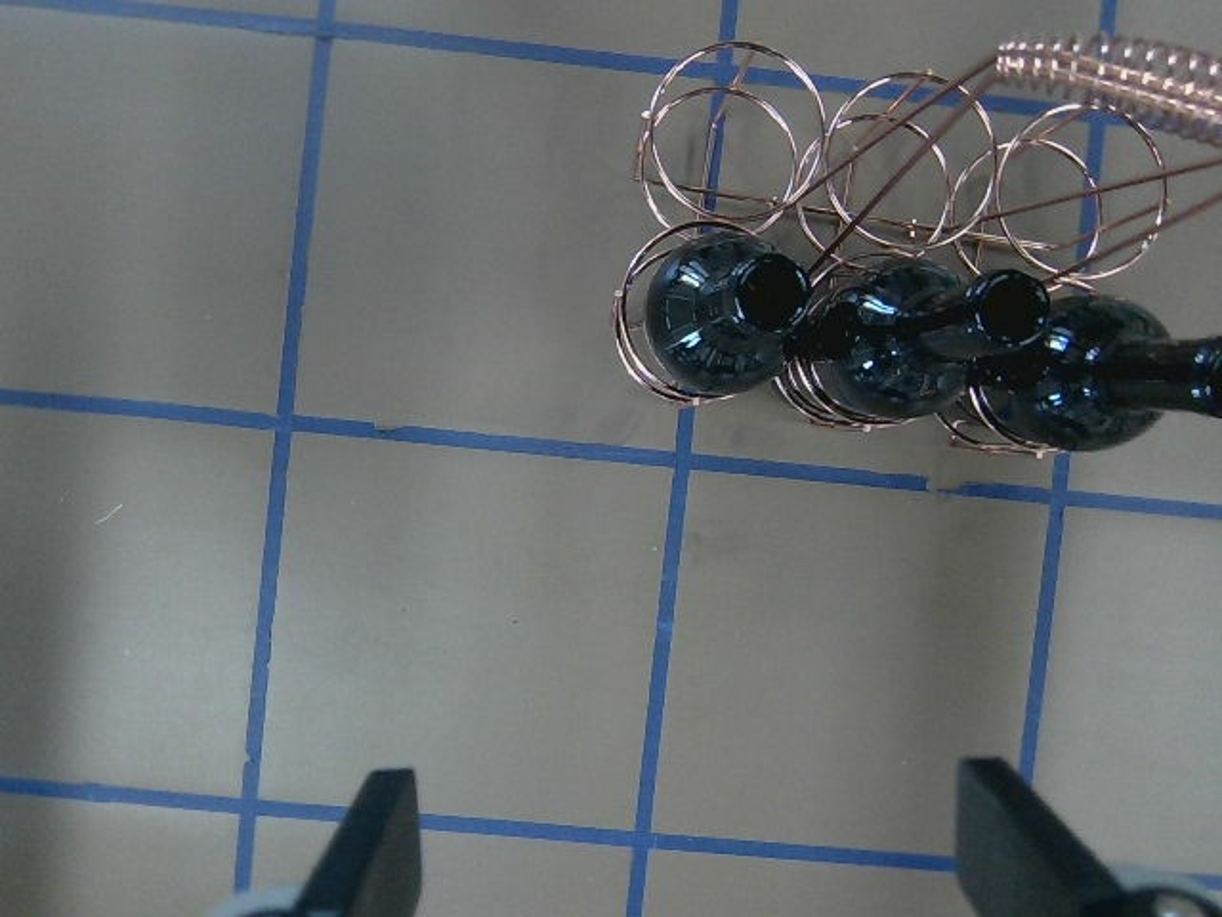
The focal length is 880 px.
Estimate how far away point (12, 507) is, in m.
0.54
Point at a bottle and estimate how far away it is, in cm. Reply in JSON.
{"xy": [728, 297], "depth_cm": 29.5}
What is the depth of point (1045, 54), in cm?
22.9
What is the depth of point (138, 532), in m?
0.54
